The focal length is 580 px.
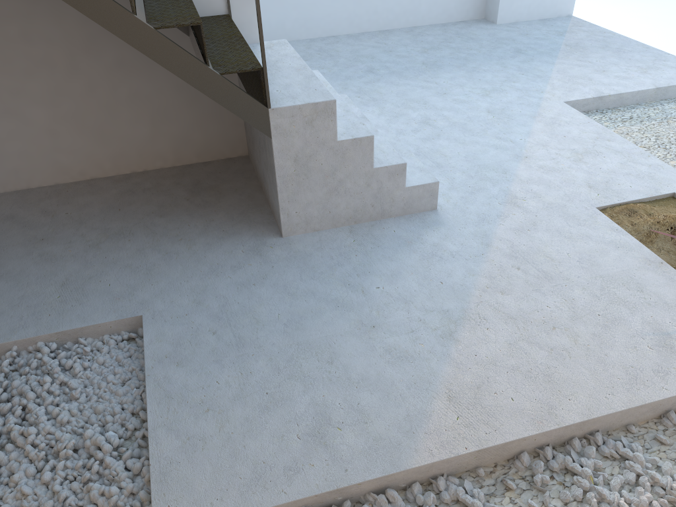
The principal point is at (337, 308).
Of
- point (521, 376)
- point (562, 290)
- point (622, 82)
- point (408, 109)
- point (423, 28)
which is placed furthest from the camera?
point (423, 28)

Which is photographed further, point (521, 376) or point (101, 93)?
point (101, 93)

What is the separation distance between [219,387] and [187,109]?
2.22m

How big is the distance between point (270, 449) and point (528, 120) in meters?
3.45

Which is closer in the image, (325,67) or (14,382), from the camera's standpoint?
(14,382)

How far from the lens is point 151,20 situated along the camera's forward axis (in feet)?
8.42

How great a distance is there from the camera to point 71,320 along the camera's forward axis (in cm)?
277

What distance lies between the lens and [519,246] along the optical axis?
3.12 meters

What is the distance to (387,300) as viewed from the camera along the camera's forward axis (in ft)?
9.21

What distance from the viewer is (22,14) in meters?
3.25

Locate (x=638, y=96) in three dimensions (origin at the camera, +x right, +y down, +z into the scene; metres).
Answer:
(2.51, -1.78, 4.88)

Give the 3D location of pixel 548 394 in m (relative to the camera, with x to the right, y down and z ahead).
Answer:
(0.83, 0.34, 2.31)

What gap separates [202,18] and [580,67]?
359cm

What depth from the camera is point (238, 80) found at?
148 inches

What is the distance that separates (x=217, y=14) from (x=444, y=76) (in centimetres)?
244

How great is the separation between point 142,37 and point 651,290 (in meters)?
2.58

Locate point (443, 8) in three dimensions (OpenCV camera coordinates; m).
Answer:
(1.19, -3.39, 6.59)

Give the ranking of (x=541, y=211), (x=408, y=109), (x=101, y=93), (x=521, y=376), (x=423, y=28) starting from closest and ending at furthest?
(x=521, y=376) < (x=541, y=211) < (x=101, y=93) < (x=408, y=109) < (x=423, y=28)

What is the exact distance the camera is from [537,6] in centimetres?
658

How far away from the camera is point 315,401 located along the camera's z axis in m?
2.33

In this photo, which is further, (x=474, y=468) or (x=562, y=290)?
(x=562, y=290)

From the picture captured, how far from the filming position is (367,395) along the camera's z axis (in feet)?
7.67

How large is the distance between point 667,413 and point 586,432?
1.19ft
